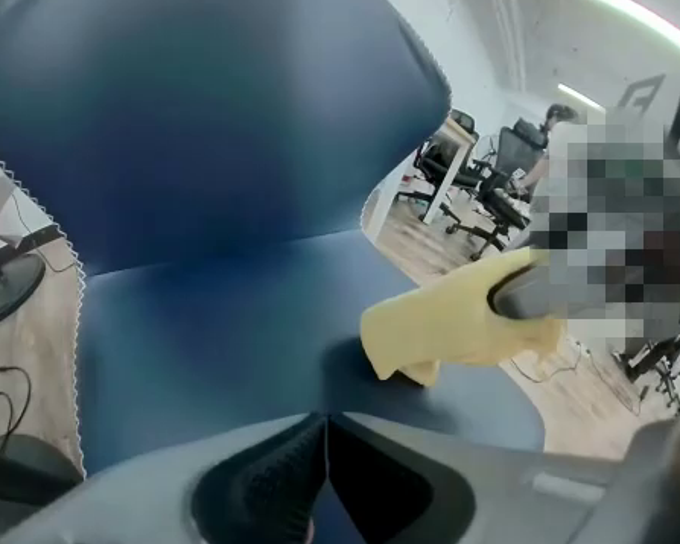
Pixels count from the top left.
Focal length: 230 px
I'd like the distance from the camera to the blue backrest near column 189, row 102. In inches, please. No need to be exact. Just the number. 6
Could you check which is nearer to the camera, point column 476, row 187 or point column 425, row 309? point column 425, row 309
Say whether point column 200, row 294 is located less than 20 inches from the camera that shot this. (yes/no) yes
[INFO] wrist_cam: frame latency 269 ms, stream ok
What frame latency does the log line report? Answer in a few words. 269 ms
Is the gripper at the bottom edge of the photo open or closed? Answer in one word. Closed
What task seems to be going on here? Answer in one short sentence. A blue chair seat is being wiped with a yellow cloth.
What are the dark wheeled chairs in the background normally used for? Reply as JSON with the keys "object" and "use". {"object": "office chair", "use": "sitting at a desk"}
